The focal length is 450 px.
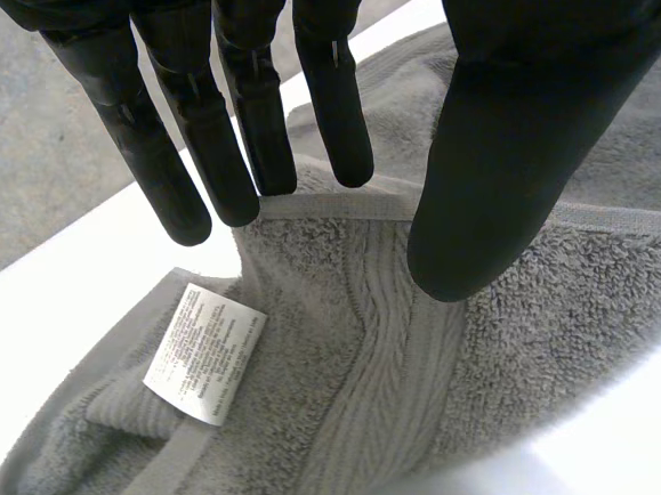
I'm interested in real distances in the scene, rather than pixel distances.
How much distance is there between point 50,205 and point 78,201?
3.5 centimetres

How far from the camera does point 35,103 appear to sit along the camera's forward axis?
1.872ft

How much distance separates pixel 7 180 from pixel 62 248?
4.71 inches

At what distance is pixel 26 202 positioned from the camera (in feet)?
1.949

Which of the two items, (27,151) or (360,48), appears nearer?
(27,151)

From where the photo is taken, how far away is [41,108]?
0.575 metres

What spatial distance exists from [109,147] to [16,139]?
0.110 metres

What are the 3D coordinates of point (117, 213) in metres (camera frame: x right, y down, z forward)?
(-0.280, -0.044, 0.580)

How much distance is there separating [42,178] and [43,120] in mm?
77

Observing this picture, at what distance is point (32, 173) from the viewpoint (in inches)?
23.17

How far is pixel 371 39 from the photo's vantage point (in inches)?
29.25

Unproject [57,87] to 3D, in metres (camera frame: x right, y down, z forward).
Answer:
(-0.357, -0.210, 0.578)

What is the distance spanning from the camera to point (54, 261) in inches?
21.33

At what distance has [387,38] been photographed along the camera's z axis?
72.3 centimetres

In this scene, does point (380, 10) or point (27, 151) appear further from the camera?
point (380, 10)

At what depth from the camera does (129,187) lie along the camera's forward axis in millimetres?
640

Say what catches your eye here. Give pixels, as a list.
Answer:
- white care label (203, 351)
